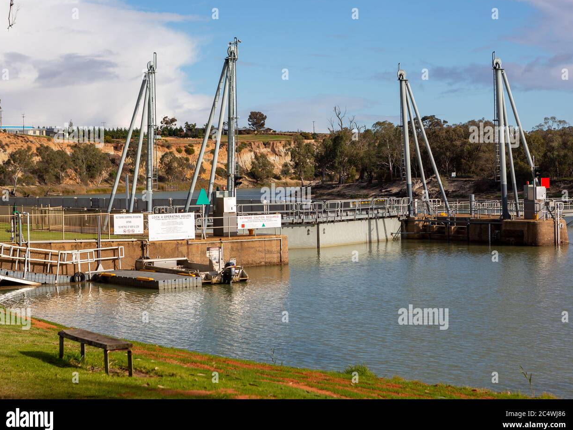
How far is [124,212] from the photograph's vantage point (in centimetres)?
5168

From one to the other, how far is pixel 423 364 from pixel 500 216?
3976 centimetres

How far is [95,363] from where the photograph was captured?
43.7 feet

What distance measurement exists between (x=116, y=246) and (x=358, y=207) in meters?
27.7

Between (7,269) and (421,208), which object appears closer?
(7,269)

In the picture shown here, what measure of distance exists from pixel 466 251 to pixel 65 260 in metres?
29.7

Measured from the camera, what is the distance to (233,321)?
24.6 metres

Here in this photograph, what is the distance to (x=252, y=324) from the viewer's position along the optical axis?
2417 centimetres

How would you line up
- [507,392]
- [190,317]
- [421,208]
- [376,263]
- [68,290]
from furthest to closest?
[421,208], [376,263], [68,290], [190,317], [507,392]

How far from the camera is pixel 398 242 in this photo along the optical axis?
57845 millimetres

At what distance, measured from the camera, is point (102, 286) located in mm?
32663

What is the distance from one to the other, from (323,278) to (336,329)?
43.5 ft

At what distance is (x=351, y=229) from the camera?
2156 inches

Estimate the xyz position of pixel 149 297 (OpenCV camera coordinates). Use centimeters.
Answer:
(-611, 370, 2938)

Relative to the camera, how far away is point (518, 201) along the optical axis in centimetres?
5778

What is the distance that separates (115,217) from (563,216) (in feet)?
118

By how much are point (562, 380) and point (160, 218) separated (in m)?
24.3

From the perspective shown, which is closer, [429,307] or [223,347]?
[223,347]

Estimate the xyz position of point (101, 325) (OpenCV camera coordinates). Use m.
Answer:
(-6.56, 3.94, 23.37)

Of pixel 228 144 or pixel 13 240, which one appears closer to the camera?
pixel 13 240

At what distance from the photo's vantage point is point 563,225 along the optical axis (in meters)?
50.6

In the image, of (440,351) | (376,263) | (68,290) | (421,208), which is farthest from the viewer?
(421,208)

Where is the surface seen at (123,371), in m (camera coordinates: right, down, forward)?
(-3.21, 3.07, 12.95)
